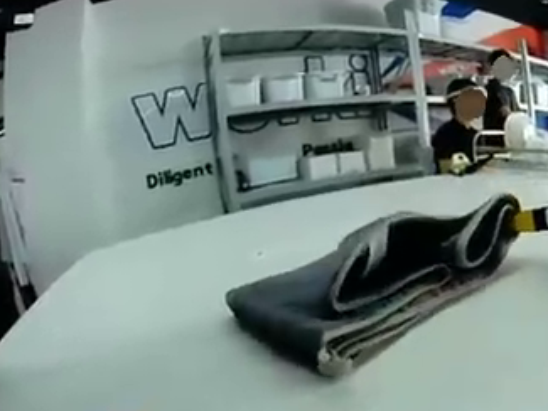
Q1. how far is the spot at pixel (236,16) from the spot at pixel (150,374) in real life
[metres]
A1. Approximately 3.07 m.

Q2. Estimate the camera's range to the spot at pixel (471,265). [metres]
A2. That's 0.32 m.

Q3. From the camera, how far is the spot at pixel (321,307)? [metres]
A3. It's about 0.28 m away.

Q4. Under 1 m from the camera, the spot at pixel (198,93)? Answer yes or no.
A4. No

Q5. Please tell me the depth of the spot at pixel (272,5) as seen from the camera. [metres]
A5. The depth is 2.83 m.

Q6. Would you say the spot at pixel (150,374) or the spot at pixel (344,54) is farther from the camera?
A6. The spot at pixel (344,54) is farther.

